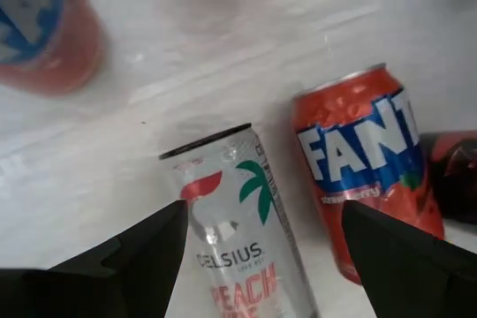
<question>I need the approach-axis distance from the fingertips to the red Fanta can.</question>
<answer>3.5 cm</answer>
<question>Is the red Fanta can sitting left or right of the fingertips?</question>
<answer>right</answer>
